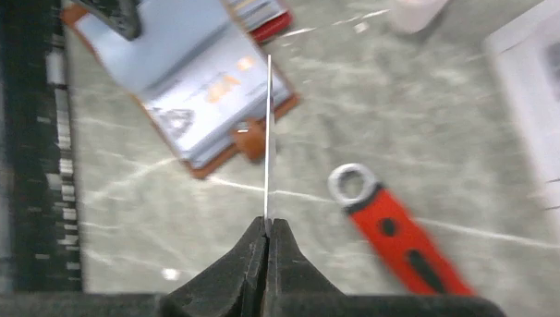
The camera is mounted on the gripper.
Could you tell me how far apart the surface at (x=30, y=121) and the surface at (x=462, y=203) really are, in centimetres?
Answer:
They're about 36.5 cm apart.
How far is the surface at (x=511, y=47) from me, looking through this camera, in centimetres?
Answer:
The depth is 25.9 cm.
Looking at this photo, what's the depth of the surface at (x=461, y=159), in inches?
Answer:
It's 11.3 in away.
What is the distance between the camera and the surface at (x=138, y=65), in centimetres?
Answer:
About 28.2 cm.
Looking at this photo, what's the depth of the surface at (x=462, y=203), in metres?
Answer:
Approximately 0.282 m.
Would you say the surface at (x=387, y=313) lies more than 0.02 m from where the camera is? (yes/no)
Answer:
Yes.
